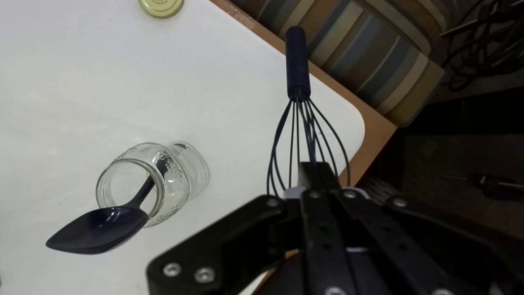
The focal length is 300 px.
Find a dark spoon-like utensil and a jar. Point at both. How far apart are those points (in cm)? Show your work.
Dark spoon-like utensil: at (106, 226), depth ≈ 23.6 cm
Jar: at (182, 181), depth ≈ 31.1 cm
Offset across the image ≈ 4.8 cm
Depth offset = 31.1 − 23.6 = 7.5 cm
Straight-line distance = √(offset across the image² + depth offset²) = √(4.8² + 7.5²) = 8.9 cm
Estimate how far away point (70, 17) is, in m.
0.453
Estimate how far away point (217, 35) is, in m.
0.449
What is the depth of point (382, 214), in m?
0.107
